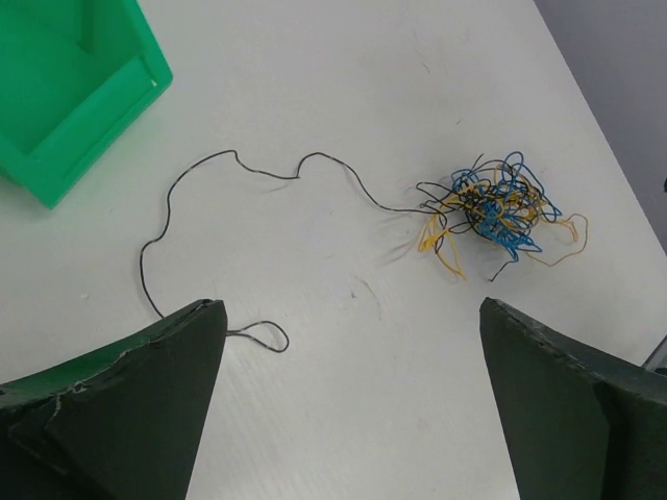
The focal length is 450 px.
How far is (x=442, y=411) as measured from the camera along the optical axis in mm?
365

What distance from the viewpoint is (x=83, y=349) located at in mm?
264

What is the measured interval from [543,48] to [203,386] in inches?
26.17

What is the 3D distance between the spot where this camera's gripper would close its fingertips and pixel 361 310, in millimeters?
210

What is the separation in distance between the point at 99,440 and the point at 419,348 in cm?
31.7

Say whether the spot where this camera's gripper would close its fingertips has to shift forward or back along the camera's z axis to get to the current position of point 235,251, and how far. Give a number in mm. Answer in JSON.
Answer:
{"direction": "forward", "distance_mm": 174}

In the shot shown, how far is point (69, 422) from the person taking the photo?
72 mm

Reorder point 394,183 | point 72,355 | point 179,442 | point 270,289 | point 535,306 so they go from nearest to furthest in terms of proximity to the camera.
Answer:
point 179,442 → point 72,355 → point 270,289 → point 394,183 → point 535,306

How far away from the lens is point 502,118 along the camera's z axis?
0.520 metres

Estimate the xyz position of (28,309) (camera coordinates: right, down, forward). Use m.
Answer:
(-0.169, 0.033, 0.258)

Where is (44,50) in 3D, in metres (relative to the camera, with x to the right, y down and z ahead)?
(-0.186, -0.129, 0.299)

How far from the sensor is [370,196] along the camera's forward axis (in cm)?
39.4

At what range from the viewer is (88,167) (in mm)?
270

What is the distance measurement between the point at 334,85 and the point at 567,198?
1.060 feet

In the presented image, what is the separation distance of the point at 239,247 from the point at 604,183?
514 millimetres

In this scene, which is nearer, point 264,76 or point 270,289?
point 270,289

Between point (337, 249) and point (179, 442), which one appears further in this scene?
point (337, 249)

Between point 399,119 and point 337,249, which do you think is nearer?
point 337,249

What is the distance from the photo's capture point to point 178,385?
0.374 feet

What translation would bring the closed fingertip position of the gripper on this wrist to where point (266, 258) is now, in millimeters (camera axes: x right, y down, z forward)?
(-54, -13, 183)

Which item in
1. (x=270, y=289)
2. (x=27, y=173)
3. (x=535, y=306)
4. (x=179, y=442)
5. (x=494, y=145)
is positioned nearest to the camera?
(x=179, y=442)

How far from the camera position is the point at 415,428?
34.9cm

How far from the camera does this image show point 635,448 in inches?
2.53

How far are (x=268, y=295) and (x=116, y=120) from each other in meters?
0.147

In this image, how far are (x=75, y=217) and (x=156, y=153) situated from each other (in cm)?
6.8

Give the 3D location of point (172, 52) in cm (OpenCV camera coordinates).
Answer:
(-12.0, -14.8, 34.5)

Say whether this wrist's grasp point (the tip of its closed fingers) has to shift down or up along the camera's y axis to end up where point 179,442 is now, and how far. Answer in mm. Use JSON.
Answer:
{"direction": "down", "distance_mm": 29}
